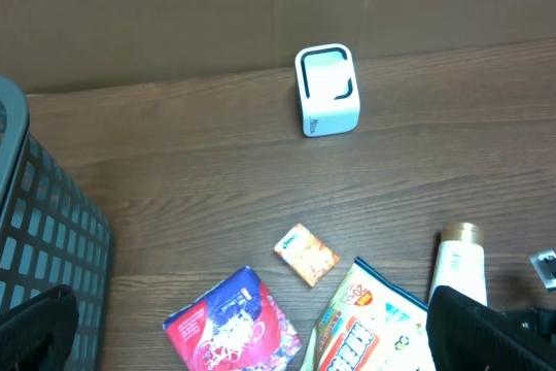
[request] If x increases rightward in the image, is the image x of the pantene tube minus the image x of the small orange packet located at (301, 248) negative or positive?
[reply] positive
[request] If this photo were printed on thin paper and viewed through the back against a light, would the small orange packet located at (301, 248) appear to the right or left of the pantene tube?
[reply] right
